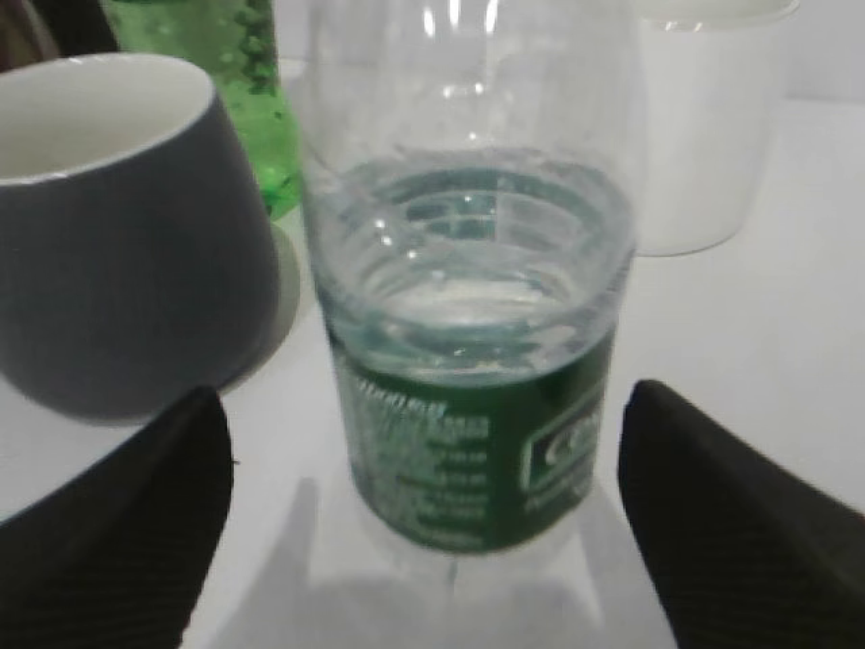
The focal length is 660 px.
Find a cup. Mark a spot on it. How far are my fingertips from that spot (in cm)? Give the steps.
Where the fingertips would meet: pixel (429, 439), depth ≈ 12.1 cm
Cup: pixel (139, 280), depth ≈ 16.8 cm
Forward = object depth − fingertip depth = 16.8 − 12.1 = 4.7 cm
Right of the fingertips ≈ -7.3 cm
Down from the fingertips ≈ -3.0 cm
Straight-line distance = √(forward² + right² + down²) = √(4.7² + (-7.3)² + (-3.0)²) = 9.2 cm
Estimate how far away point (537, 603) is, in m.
0.152
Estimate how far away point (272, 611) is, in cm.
15.4
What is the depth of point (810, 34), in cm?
33.2
